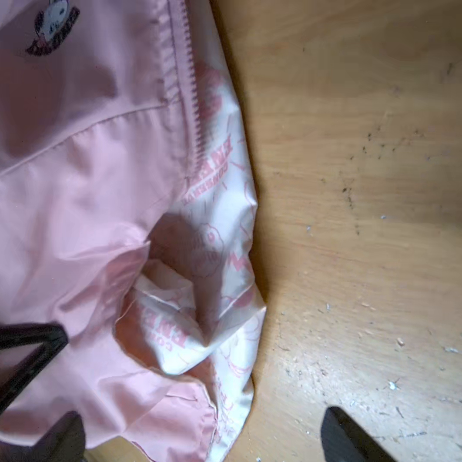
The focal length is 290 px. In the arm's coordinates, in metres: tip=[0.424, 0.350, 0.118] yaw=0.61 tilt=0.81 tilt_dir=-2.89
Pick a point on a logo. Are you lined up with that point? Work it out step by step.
Logo: pixel (56, 18)
Where the gripper would land if lowered straight down: (325, 321)
Offset right in the image ≈ -0.162 m
Offset up in the image ≈ 0.175 m
Image right, in the arm's axes = (cos(yaw), sin(yaw)) = (cos(0.61), sin(0.61)) = (0.820, 0.573)
Image up, in the arm's axes = (-sin(yaw), cos(yaw)) = (-0.573, 0.820)
Move = offset right × image right + offset up × image up = -0.162 × (0.820, 0.573) + 0.175 × (-0.573, 0.820) = (-0.233, 0.051) m
Goal = tip + move = (0.424, 0.350) + (-0.233, 0.051) = (0.191, 0.401) m
Distance to move = √((-0.233)² + 0.051²) = 0.239 m
Lined up (within 0.02 m)? 0.239 ≥ 0.02, so no
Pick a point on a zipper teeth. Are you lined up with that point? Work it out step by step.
Zipper teeth: pixel (195, 115)
Where the gripper would land if lowered straight down: (325, 321)
Offset right in the image ≈ -0.069 m
Offset up in the image ≈ 0.111 m
Image right, in the arm's axes = (cos(yaw), sin(yaw)) = (cos(0.61), sin(0.61)) = (0.820, 0.573)
Image up, in the arm's axes = (-sin(yaw), cos(yaw)) = (-0.573, 0.820)
Move = offset right × image right + offset up × image up = -0.069 × (0.820, 0.573) + 0.111 × (-0.573, 0.820) = (-0.120, 0.051) m
Goal = tip + move = (0.424, 0.350) + (-0.120, 0.051) = (0.304, 0.401) m
Distance to move = √((-0.120)² + 0.051²) = 0.130 m
Lined up (within 0.02 m)? 0.130 ≥ 0.02, so no
